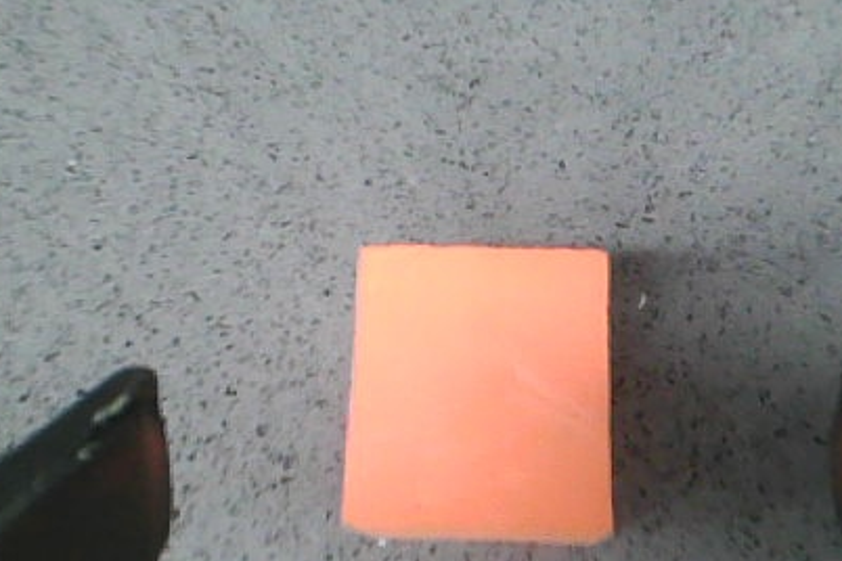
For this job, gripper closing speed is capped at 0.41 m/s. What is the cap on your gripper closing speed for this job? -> My gripper closing speed is capped at 0.41 m/s.
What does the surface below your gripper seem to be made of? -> Speckled, stone-like material
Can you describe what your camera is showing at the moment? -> I'm looking down at a grey surface covered in small dark specks, with a bright orange block resting on it. A dark gripper finger shows at the lower left, and a sliver of something dark is at the right edge.
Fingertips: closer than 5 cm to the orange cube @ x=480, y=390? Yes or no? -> no
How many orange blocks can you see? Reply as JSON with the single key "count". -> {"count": 1}
